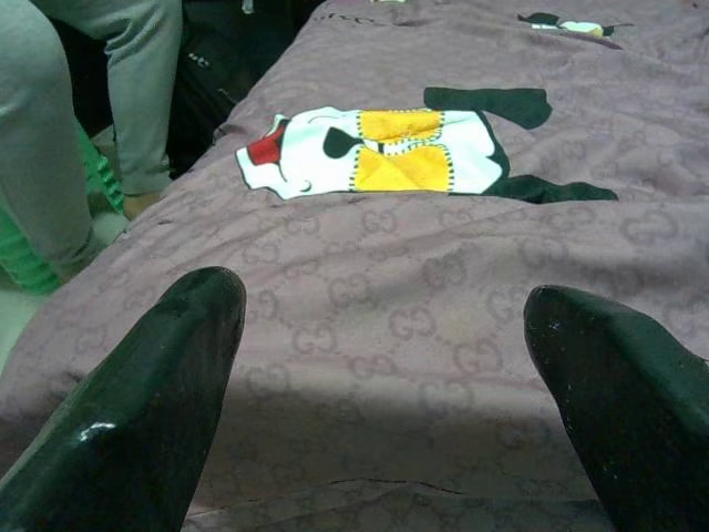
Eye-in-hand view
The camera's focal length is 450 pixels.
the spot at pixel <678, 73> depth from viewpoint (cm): 40.0
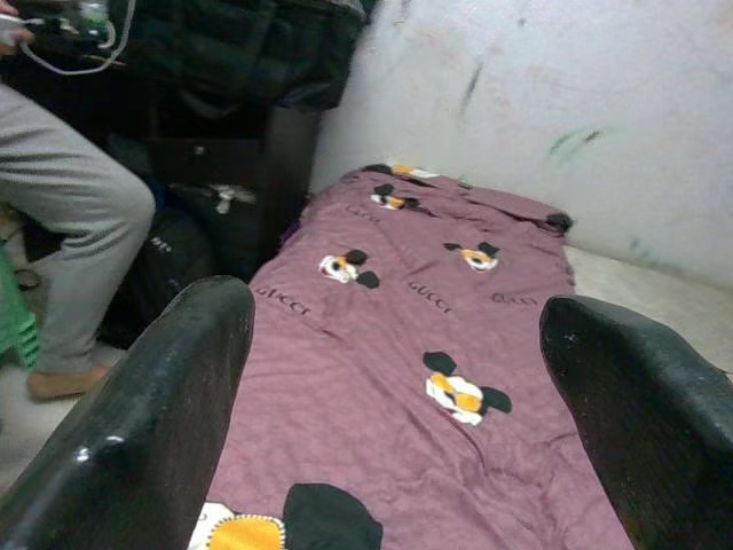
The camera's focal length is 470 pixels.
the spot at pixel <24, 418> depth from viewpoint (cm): 97.8
